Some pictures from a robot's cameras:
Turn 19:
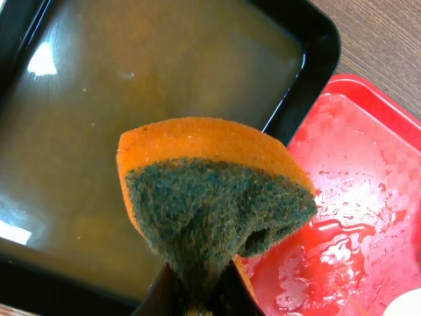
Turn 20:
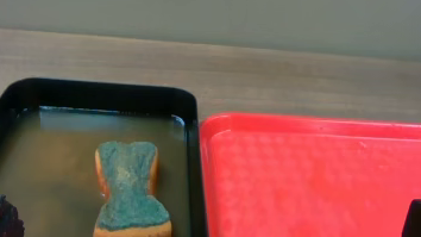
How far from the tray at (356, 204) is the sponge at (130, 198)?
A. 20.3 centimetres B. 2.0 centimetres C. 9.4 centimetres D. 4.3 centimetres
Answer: A
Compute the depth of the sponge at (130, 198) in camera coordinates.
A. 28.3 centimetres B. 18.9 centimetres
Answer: A
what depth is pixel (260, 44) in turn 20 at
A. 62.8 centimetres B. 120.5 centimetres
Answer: A
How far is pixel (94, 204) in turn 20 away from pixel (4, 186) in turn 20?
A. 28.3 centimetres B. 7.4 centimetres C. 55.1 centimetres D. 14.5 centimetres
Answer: B
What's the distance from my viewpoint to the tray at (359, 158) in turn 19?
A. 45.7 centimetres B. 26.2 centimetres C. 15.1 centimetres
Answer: B
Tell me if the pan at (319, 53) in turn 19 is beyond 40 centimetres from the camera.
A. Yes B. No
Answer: B
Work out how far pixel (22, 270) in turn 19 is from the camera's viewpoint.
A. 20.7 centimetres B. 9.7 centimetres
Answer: A
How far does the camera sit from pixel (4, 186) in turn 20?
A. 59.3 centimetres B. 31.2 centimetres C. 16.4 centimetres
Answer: B
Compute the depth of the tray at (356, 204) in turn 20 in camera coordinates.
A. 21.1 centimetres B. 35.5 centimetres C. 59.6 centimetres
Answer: B
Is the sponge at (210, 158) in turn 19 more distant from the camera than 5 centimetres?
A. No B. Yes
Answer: B
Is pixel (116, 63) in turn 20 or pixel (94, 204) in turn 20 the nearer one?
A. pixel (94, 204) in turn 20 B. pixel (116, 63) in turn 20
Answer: A
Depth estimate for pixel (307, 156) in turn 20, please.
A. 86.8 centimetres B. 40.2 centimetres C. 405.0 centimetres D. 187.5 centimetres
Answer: B
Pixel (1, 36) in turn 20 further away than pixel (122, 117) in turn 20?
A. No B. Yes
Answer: B
